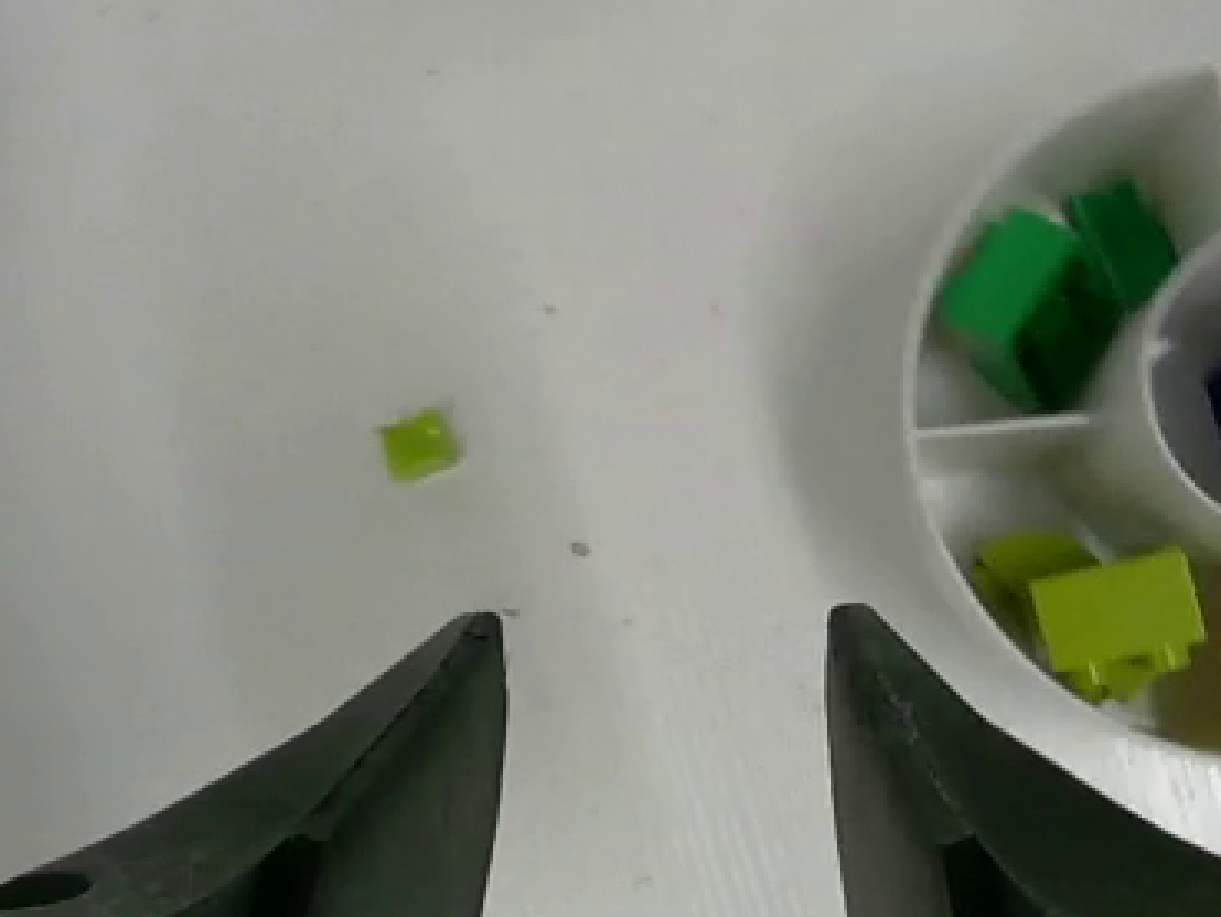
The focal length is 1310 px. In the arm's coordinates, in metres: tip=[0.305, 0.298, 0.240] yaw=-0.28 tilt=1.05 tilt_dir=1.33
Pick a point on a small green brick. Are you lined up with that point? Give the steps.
Small green brick: pixel (421, 445)
Going straight down, the gripper lands at: (760, 678)
Error right in the picture: about -0.095 m
Error up in the picture: about 0.067 m
Picture right, in the arm's axes = (cos(yaw), sin(yaw)) = (cos(-0.28), sin(-0.28)) = (0.961, -0.276)
Picture up, in the arm's axes = (-sin(yaw), cos(yaw)) = (0.276, 0.961)
Move = error right * picture right + error up * picture up = -0.095 * (0.961, -0.276) + 0.067 * (0.276, 0.961) = (-0.073, 0.091) m
Goal = tip + move = (0.305, 0.298) + (-0.073, 0.091) = (0.232, 0.389) m
Length of the move = sqrt((-0.073)^2 + 0.091^2) = 0.117 m
Lined up (within 0.02 m)? 0.117 >= 0.02, so no
